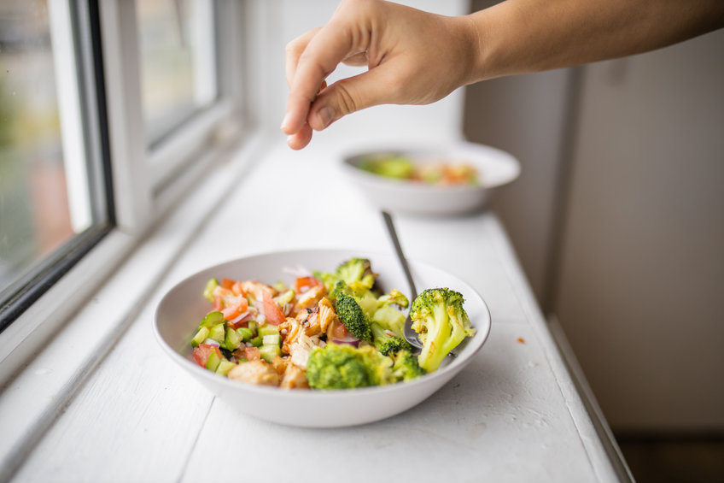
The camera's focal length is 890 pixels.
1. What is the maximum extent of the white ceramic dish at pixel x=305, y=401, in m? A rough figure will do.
Looks like 0.20 m.
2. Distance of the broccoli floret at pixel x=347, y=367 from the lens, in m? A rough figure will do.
About 0.54 m.
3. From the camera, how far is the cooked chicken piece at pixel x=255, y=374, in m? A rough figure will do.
The depth is 0.56 m.
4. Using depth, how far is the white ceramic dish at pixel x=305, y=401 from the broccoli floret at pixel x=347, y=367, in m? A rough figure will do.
About 0.04 m apart.
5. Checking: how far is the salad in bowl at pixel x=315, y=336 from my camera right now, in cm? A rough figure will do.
Estimated at 61 cm.
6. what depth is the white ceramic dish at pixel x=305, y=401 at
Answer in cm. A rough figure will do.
Approximately 52 cm.
